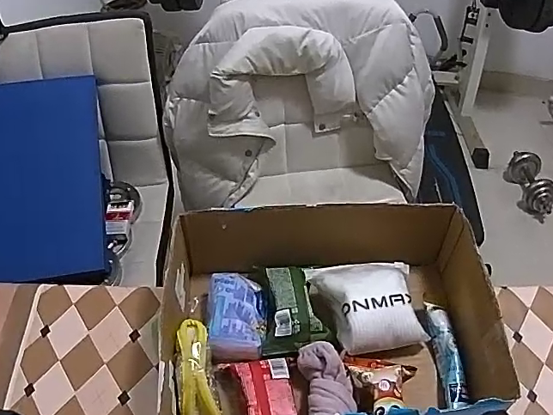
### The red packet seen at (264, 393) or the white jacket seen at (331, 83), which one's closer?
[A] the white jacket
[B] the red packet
[B]

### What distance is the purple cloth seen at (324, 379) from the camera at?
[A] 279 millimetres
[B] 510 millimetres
[B]

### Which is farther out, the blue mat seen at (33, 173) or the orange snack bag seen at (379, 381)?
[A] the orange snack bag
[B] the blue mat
[B]

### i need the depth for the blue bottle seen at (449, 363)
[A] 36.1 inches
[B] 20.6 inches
[B]

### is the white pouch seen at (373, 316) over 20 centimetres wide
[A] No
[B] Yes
[A]

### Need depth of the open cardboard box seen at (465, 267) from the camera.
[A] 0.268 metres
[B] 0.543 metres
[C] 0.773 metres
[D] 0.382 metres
[B]

